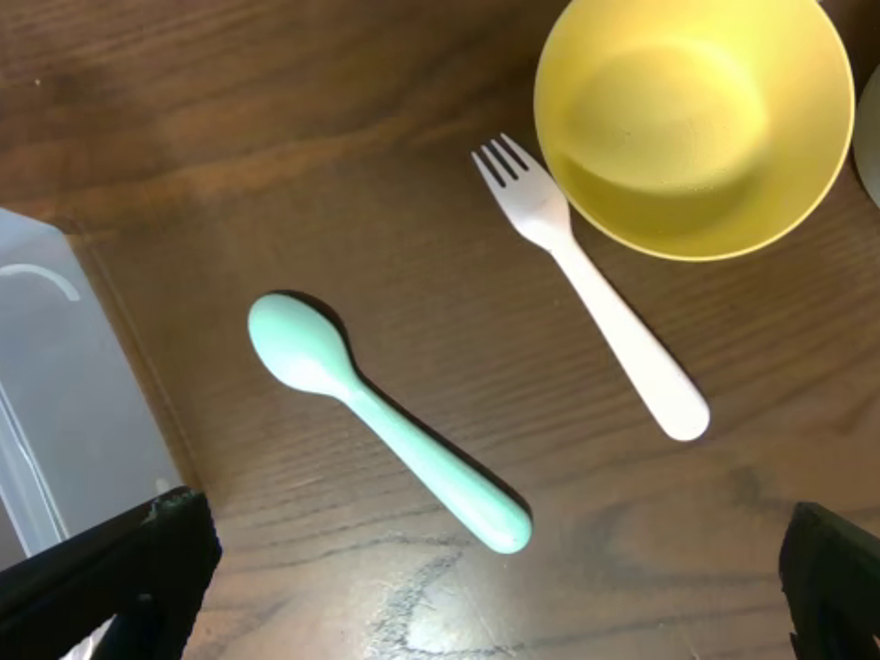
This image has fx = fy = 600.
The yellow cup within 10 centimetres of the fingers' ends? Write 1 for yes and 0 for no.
0
